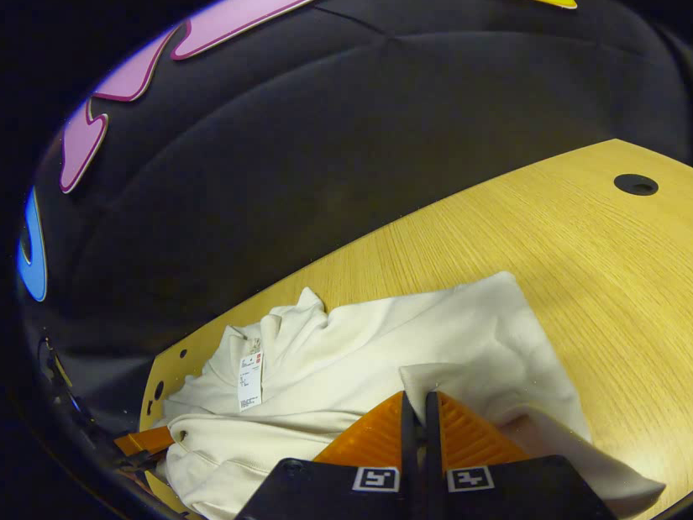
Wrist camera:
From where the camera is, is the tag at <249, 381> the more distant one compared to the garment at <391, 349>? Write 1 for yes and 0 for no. 1
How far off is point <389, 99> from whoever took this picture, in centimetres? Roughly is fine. around 21 cm
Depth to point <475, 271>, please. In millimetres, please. around 196 mm
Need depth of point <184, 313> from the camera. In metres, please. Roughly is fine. around 0.38 m
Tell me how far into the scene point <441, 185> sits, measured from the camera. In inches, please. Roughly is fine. around 11 in
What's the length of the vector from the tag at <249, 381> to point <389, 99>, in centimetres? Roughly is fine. around 34 cm
